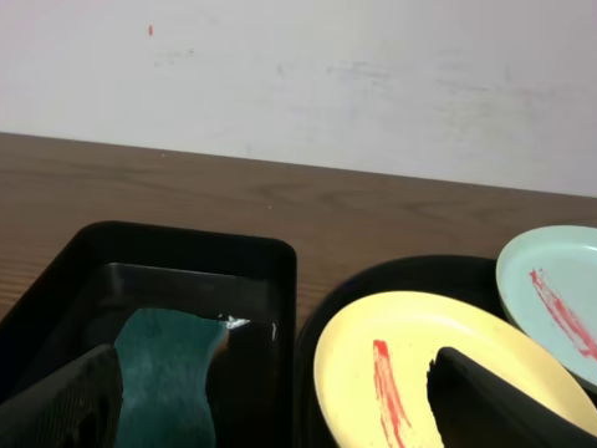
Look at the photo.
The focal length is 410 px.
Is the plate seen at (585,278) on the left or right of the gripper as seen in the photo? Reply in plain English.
In this image, the plate seen at (585,278) sits on the gripper's right.
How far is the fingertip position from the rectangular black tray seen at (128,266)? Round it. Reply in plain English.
From the fingertips, the distance to the rectangular black tray seen at (128,266) comes to 30 cm.
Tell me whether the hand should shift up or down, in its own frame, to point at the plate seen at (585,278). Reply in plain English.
To aim directly at the plate seen at (585,278), the end effector must shift, in its own frame, down.
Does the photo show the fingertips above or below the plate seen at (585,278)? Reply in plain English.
In the photo, the fingertips are below the plate seen at (585,278).
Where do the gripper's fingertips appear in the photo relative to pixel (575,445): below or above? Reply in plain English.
The gripper's fingertips appear above pixel (575,445) in the photo.
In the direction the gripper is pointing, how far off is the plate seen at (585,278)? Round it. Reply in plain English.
Along the tool axis, the plate seen at (585,278) sits beyond the tool tip by 24 cm.
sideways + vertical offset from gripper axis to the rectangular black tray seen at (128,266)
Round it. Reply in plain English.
To line the gripper up with the rectangular black tray seen at (128,266) in its own frame, it should move 13 cm to the left and 12 cm down.
